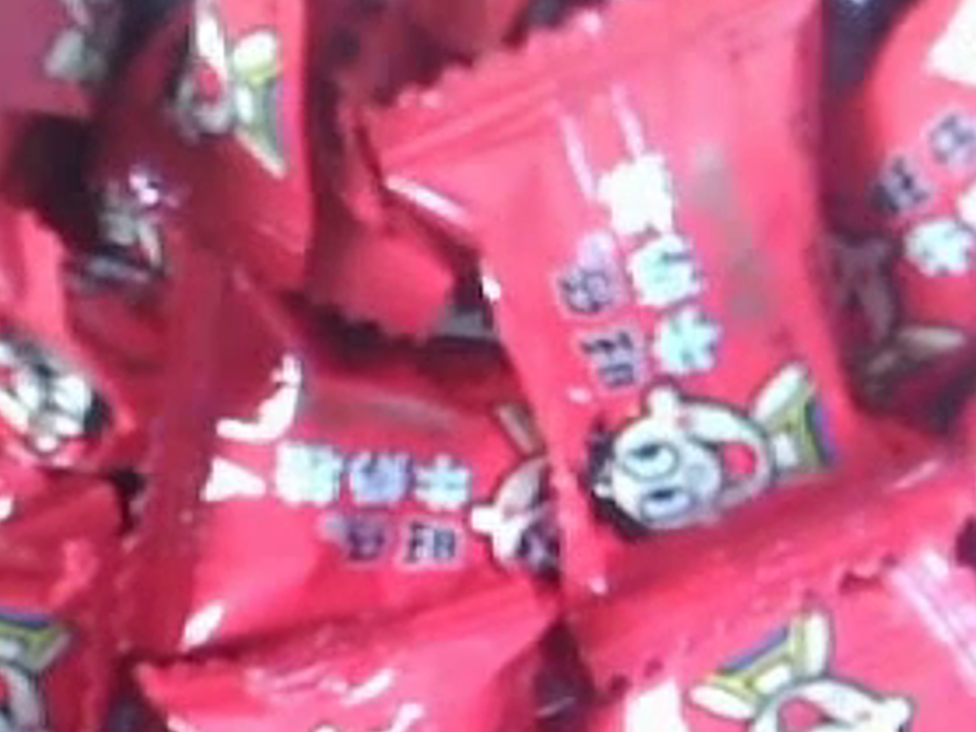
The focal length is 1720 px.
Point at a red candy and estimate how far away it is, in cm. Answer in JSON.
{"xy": [659, 306], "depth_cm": 11.1}
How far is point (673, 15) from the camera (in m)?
0.11
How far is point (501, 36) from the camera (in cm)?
11.5
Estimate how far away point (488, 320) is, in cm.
12.6
